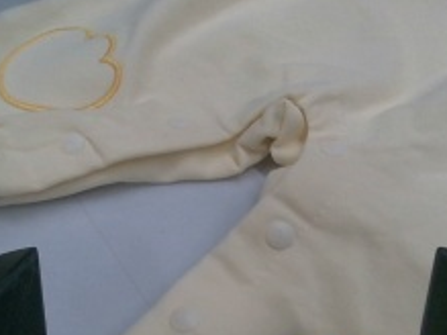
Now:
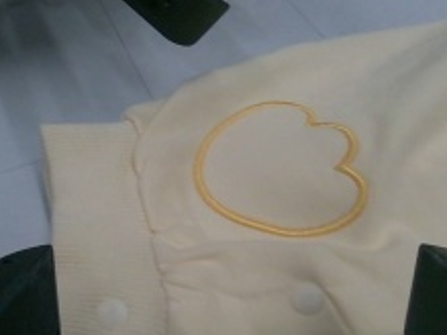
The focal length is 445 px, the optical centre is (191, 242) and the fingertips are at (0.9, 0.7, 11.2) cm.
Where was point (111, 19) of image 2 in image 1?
out of view
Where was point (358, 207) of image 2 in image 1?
[116, 84]
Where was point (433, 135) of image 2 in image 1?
[175, 31]
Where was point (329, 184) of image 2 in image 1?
[95, 72]
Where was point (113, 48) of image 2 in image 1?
out of view
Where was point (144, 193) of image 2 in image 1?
out of view
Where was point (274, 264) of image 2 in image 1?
[49, 125]
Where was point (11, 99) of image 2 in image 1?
out of view
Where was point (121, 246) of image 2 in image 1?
out of view
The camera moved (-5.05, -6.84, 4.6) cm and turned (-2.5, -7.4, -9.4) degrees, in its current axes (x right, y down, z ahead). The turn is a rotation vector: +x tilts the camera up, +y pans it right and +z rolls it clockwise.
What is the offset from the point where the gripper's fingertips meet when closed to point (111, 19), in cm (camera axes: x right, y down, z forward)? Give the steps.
Match in image 1: out of view, so can't triangulate
Depth: about 24.0 cm
Right of the camera = (x - centre x) * depth / focal length = (111 - 191) * 24.0 / 445 = -4.3 cm
Down from the camera = (y - centre y) * depth / focal length = (19 - 242) * 24.0 / 445 = -12.0 cm
Offset = (right, down, depth) - fingertips = (-4.3, -12.0, 24.0) - (0.9, 0.7, 11.2) = (-5.2, -12.7, 12.8) cm
Would closing now pinch that exact spot? no
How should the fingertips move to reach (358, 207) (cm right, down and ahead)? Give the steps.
Match in image 1: (116, 84)
Lens distortion: small
Corrected for the turn = (116, 84) rotated by (2.5, 7.4, 9.4) degrees = (202, 58)
Shift in x = 202 - 358 = -156 px
Pixels from centre = 202 - 191 = 11 px
Depth = (focal length * move right - pixels from centre * move ahead) / shift = (445 * (-5.05) - 11 * 4.6) / (-156) = (-2247.25 - 50.6) / (-156) = -2297.85 / (-156) = 14.7 cm
Right of the camera = (x - centre x) * depth / focal length = (358 - 191) * 14.7 / 445 = 5.5 cm
Down from the camera = (y - centre y) * depth / focal length = (207 - 242) * 14.7 / 445 = -1.2 cm
Offset = (right, down, depth) - fingertips = (5.5, -1.2, 14.7) - (0.9, 0.7, 11.2) = (4.6, -1.9, 3.5) cm
Would closing now pinch that exact spot? no
